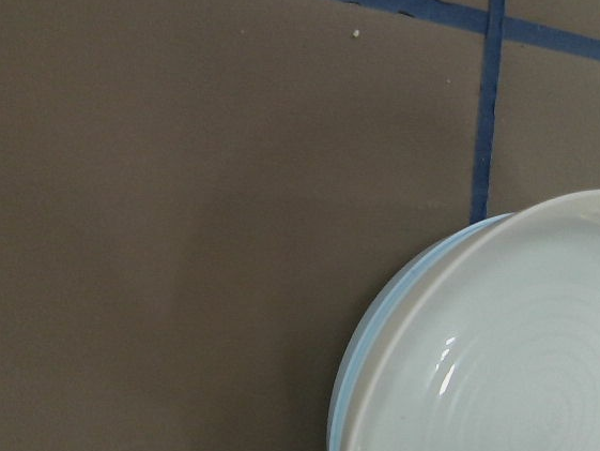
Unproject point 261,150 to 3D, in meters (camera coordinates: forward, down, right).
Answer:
(0.195, -0.029, -0.015)

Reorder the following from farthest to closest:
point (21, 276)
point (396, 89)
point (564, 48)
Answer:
point (564, 48) > point (396, 89) > point (21, 276)

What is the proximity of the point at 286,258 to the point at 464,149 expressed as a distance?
0.098 metres

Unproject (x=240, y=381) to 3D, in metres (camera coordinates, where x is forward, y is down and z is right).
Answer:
(0.197, 0.062, -0.024)

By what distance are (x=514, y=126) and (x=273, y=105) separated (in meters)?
0.121

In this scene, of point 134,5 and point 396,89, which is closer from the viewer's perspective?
point 134,5

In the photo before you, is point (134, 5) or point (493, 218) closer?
point (134, 5)

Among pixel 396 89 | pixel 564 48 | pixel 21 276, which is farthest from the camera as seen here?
pixel 564 48

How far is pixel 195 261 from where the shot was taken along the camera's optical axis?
0.616ft

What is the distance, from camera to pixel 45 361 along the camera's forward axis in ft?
0.561

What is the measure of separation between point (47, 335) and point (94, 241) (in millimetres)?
35

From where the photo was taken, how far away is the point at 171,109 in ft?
0.594

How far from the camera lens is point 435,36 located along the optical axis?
0.220 metres

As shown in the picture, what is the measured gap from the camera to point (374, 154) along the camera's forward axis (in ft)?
0.698

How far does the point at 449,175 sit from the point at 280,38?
0.095 m

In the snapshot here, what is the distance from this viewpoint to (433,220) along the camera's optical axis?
0.226m

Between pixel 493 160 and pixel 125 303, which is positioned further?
pixel 493 160

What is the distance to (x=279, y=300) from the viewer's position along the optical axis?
0.201 metres

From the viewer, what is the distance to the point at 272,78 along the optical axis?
0.194 meters

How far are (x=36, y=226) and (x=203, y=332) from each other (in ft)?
0.225

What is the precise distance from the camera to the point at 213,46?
18.5cm

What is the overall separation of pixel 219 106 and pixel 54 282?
0.276 ft

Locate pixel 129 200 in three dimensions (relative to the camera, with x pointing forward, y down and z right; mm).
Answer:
(178, -9, -60)
